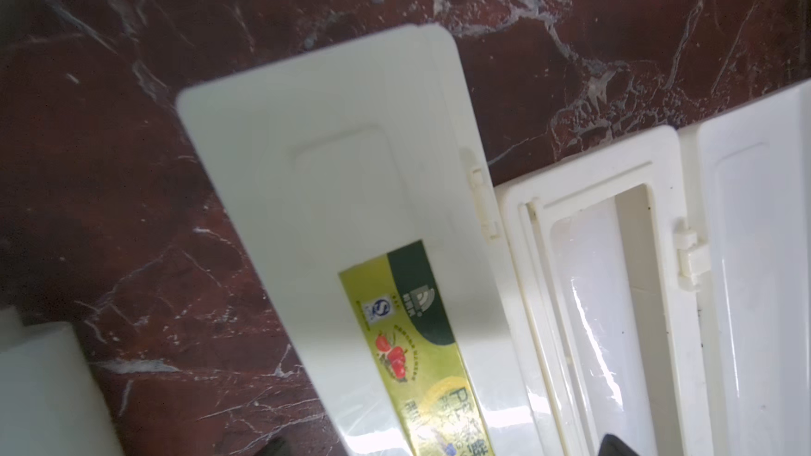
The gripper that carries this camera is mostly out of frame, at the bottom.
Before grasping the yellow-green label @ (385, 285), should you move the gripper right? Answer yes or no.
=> no
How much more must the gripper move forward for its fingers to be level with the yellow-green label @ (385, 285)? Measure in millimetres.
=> 32
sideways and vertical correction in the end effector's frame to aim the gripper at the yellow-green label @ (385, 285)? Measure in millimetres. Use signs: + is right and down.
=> [-20, -36]
